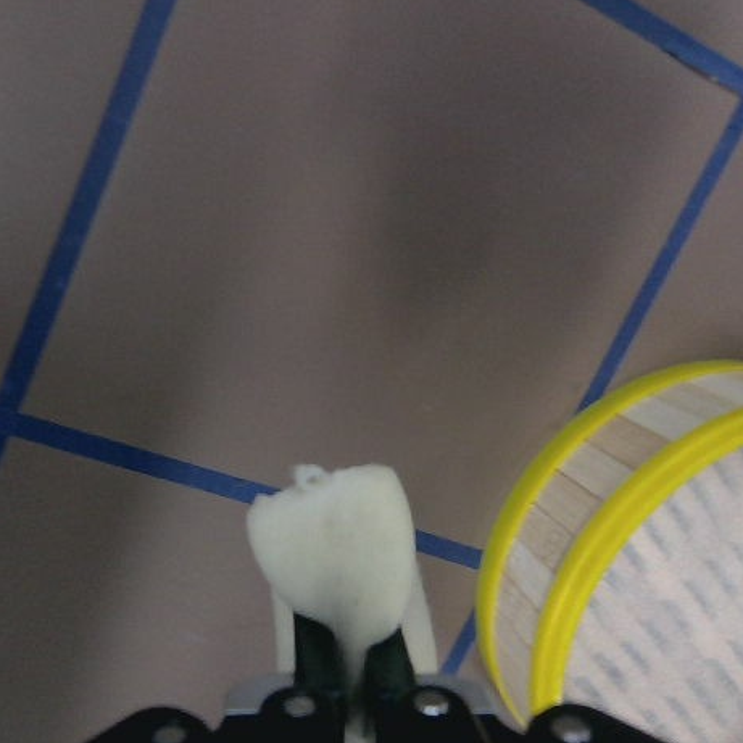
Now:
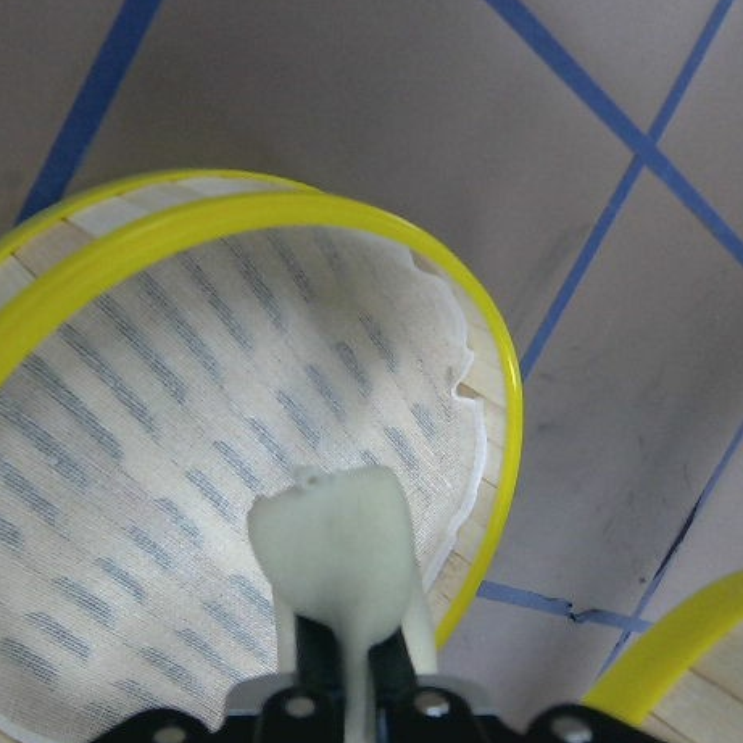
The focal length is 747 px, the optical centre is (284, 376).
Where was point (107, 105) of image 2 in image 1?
[639, 335]
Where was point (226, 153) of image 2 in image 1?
[713, 352]
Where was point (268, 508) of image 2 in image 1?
moved
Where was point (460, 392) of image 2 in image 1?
out of view
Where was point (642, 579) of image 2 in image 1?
out of view
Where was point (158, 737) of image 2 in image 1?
on the gripper
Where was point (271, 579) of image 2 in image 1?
moved
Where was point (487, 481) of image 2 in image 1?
out of view
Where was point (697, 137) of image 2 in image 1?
out of view
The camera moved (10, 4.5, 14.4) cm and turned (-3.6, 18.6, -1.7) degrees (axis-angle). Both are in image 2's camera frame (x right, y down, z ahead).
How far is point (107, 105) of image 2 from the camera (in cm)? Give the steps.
Match in image 1: (639, 335)
Lens distortion: small
With the camera's turn undone = (639, 335) rotated by (3.6, -18.6, 1.7) degrees = (376, 299)
Disparity in x = 376 - 107 = 269 px
Pixels from centre = 376 - 284 = 92 px
Depth = (focal length · move right - pixels from centre · move ahead) / disparity = (747 · 10 - 92 · 14.4) / 269 = (7470 - 1324.8) / 269 = 6145.2 / 269 = 22.8 cm
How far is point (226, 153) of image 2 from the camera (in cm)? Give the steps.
Match in image 1: (713, 352)
Lens distortion: small
With the camera's turn undone = (713, 352) rotated by (3.6, -18.6, 1.7) degrees = (435, 318)
Disparity in x = 435 - 226 = 209 px
Pixels from centre = 435 - 284 = 151 px
Depth = (focal length · move right - pixels from centre · move ahead) / disparity = (747 · 10 - 151 · 14.4) / 209 = (7470 - 2174.4) / 209 = 5295.6 / 209 = 25.3 cm
